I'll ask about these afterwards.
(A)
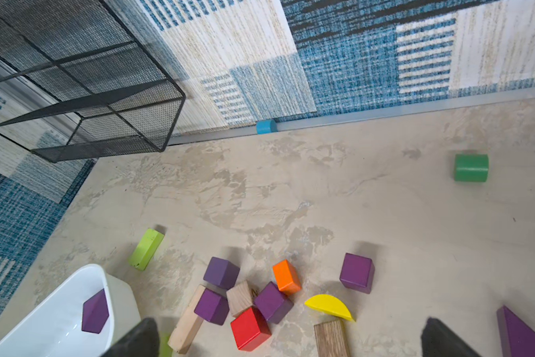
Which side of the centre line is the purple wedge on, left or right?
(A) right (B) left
(A)
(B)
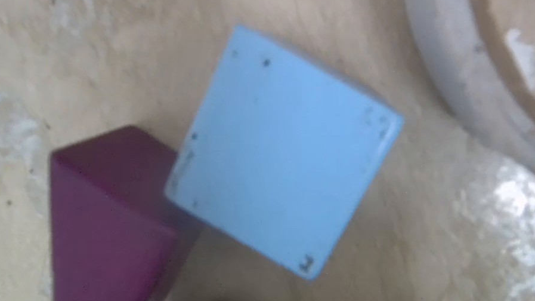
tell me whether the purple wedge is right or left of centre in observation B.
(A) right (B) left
(B)
